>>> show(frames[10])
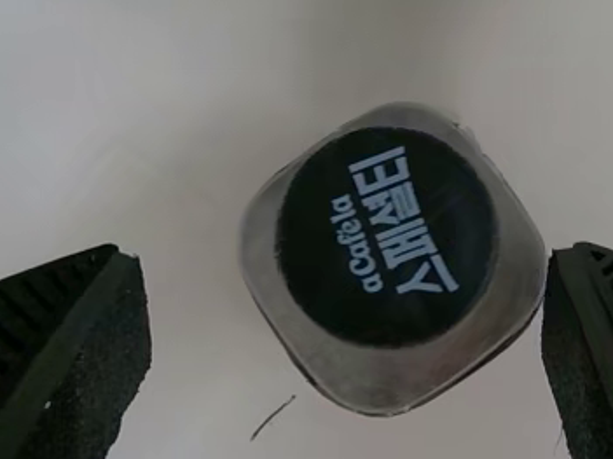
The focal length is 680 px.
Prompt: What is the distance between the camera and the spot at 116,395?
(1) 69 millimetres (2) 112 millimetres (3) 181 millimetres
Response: (2) 112 millimetres

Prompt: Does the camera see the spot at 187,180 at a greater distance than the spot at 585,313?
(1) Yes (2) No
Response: (1) Yes

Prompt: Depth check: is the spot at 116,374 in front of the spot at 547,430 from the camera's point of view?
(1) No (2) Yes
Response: (2) Yes

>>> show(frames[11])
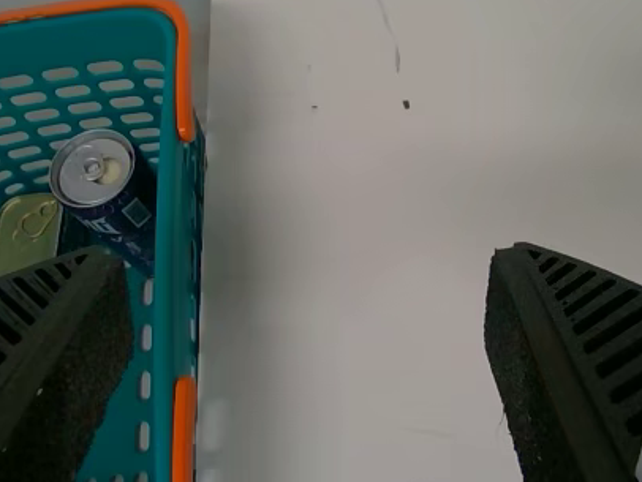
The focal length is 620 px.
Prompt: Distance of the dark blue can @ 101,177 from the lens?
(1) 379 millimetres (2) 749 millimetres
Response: (1) 379 millimetres

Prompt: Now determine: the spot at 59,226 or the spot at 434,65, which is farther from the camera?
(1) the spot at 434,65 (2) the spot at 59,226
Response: (2) the spot at 59,226

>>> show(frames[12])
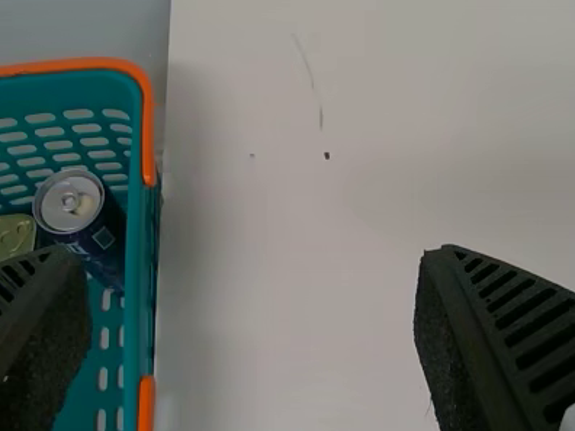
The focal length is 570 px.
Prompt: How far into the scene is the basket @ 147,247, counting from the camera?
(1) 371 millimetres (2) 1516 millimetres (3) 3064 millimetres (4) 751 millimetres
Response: (1) 371 millimetres

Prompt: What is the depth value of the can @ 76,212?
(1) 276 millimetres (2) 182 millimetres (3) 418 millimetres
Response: (3) 418 millimetres

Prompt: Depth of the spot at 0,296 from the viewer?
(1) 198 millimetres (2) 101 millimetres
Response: (2) 101 millimetres

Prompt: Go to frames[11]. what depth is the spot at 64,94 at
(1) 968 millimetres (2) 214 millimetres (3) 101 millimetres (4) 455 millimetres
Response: (4) 455 millimetres

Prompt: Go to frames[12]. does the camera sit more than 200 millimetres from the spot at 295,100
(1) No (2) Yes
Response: (2) Yes

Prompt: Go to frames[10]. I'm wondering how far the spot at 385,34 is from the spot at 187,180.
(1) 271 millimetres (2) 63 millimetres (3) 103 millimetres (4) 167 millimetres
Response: (3) 103 millimetres

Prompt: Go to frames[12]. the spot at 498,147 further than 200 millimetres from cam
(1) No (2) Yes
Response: (2) Yes

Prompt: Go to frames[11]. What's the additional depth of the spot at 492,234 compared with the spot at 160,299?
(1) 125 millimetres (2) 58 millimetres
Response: (2) 58 millimetres

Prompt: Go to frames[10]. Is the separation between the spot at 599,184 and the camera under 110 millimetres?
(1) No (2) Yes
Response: (1) No

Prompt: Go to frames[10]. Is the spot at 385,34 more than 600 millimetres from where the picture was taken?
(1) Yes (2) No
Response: (2) No

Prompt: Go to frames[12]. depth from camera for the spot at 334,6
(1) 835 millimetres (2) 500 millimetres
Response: (2) 500 millimetres

